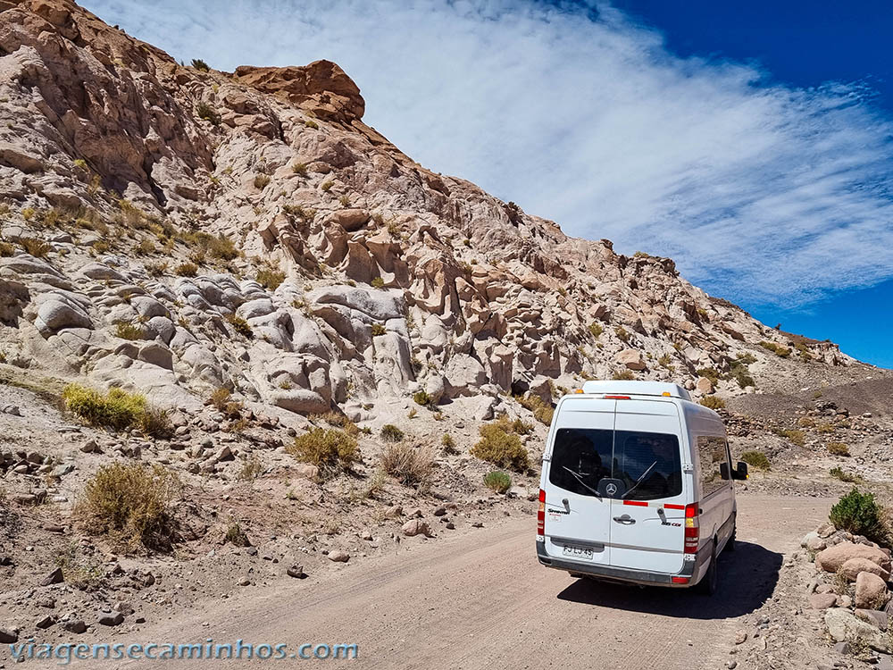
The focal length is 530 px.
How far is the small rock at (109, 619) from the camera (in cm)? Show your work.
Endpoints: (97, 620), (124, 617)
True size ≈ 29.2 cm
Size in pixels = √((124 - 97)² + (620 - 617)²) = 27 px
Depth = focal length × true size / size in pixels = 530 × 29.2 / 27 = 573.2 cm
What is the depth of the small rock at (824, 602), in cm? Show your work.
Endpoints: (809, 601), (837, 600)
True size ≈ 34.4 cm
Size in pixels = √((837 - 809)² + (601 - 600)²) = 28 px
Depth = focal length × true size / size in pixels = 530 × 34.4 / 28 = 651.1 cm
